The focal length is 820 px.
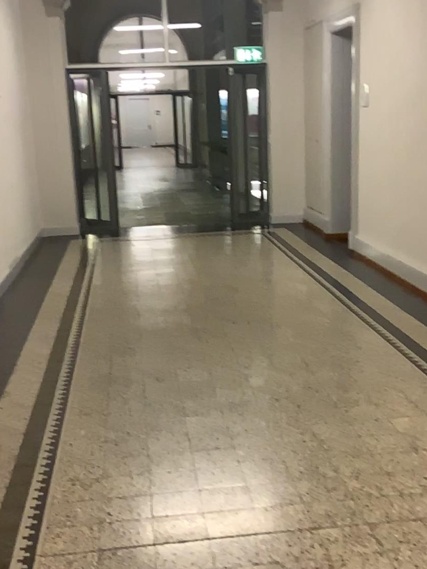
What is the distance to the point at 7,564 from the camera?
2.85 m

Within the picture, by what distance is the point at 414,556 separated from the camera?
2796mm

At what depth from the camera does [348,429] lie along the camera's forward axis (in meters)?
3.92

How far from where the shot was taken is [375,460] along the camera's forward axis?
3571mm

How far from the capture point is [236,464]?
3.60 meters

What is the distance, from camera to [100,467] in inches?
142

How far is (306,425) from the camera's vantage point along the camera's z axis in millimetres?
3992

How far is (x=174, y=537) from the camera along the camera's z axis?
2996mm
